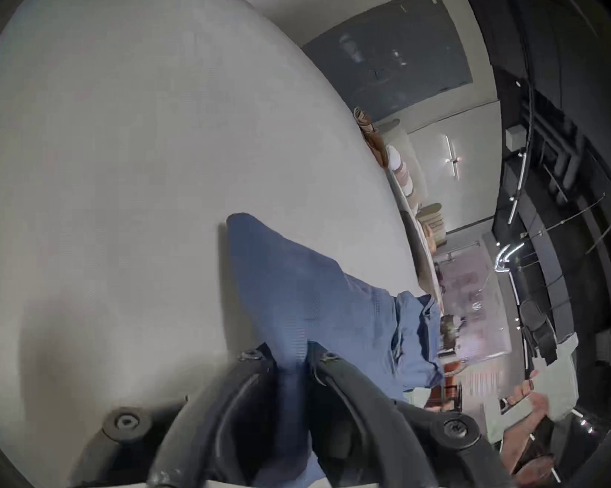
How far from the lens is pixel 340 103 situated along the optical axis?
0.828m

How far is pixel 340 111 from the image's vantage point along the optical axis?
2.283ft

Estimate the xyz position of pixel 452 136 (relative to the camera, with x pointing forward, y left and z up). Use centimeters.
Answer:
(263.4, -242.6, 180.2)

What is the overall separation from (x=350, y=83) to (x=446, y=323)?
725.3 centimetres

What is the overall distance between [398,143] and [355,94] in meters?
0.929

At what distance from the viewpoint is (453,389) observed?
7.817 ft

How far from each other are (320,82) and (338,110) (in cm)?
14.5

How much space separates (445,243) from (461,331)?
3.206 m

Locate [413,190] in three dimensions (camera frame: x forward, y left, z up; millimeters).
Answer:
(3227, -1837, 926)

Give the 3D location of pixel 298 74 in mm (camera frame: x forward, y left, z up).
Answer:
(422, 13, 431)

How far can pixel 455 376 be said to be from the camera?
8.130 feet

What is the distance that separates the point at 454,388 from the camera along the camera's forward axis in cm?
238.1

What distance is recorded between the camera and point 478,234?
16.371 feet

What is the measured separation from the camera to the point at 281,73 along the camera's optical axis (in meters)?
0.316

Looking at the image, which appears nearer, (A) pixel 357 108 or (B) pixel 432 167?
(A) pixel 357 108

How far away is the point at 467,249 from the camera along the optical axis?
5.679 m

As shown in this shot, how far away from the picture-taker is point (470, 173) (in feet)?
10.635

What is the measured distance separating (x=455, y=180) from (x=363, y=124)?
3.784 meters

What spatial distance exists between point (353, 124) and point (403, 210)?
1408 millimetres
